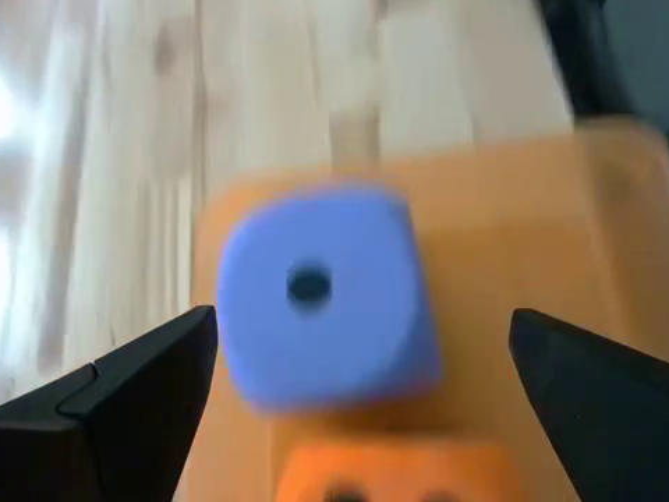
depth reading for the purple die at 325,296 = 16.4 cm
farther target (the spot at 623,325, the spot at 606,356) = The spot at 623,325
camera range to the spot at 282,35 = 31.7 cm
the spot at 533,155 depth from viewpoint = 24.9 cm
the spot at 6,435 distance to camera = 4.5 cm
